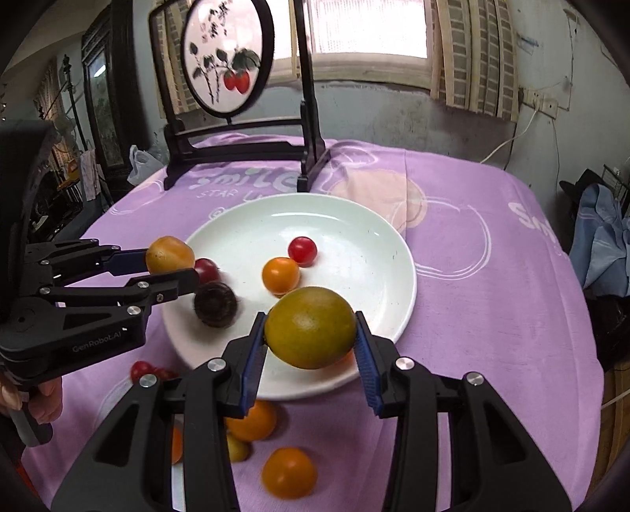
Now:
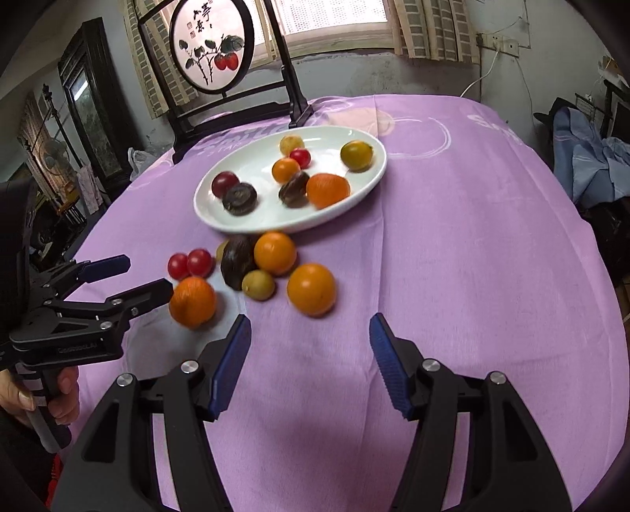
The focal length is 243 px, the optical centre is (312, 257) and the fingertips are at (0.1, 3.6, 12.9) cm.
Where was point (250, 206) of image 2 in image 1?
[228, 320]
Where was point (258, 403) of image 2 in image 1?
out of view
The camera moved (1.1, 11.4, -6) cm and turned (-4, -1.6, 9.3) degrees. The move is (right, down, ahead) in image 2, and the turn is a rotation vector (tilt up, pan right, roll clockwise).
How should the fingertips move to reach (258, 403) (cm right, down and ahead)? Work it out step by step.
Same point in image 1: out of view, so can't triangulate
Depth ≈ 14.4 cm
Right of the camera ≈ -3.8 cm
Down from the camera ≈ 10.2 cm
Offset = (right, down, depth) - fingertips = (-3.8, 10.2, 14.4) - (0.1, 3.6, 12.9) = (-3.9, 6.6, 1.5) cm
Between the fingers? no
